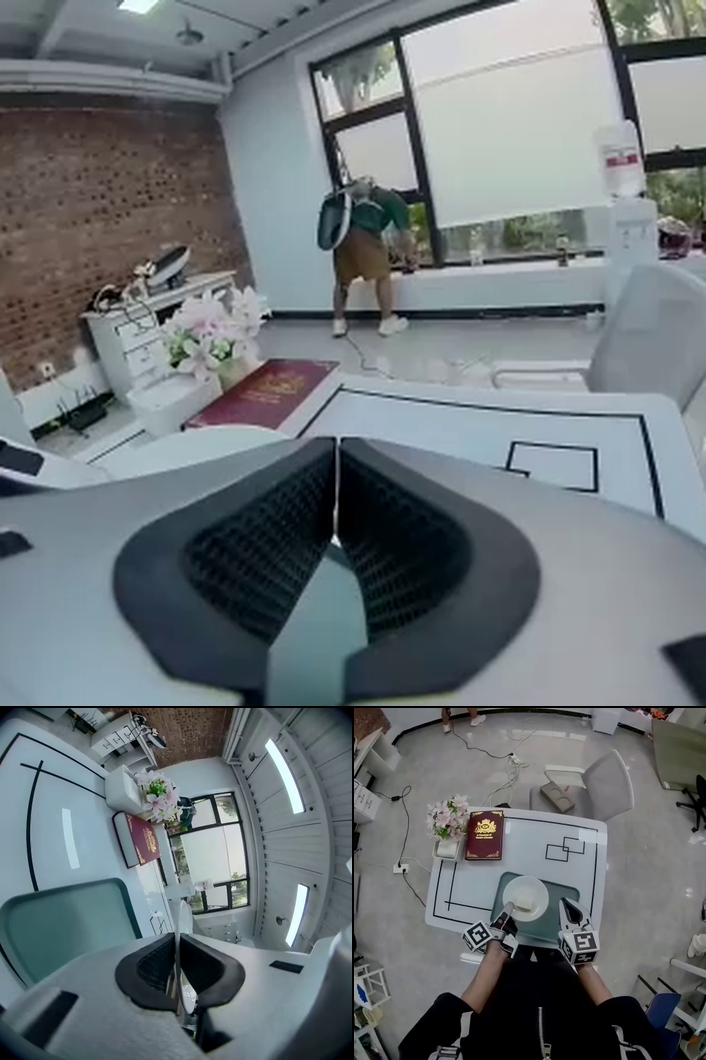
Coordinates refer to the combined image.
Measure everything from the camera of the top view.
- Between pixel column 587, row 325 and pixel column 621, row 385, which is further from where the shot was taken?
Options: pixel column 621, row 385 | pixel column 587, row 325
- pixel column 587, row 325
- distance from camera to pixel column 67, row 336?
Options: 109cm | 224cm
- 224cm
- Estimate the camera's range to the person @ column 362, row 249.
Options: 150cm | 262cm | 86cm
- 262cm
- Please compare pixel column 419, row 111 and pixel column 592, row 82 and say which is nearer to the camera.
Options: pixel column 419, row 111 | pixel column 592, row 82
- pixel column 592, row 82
